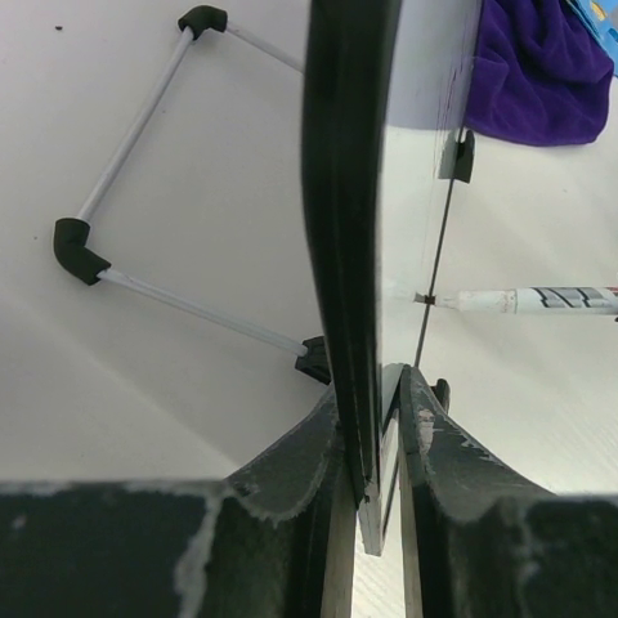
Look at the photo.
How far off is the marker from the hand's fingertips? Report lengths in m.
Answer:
~0.094 meters
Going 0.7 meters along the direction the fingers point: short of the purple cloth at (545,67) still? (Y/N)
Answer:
N
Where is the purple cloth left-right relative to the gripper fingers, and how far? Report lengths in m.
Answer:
0.128 meters to the right
